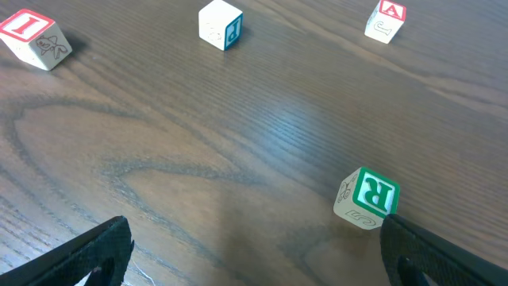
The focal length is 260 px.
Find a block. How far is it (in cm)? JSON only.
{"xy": [32, 36], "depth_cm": 19.3}
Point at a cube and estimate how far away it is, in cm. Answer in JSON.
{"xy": [386, 19], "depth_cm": 27.3}
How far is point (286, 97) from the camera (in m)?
0.238
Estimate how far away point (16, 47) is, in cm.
19.8
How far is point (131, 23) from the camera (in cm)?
25.4
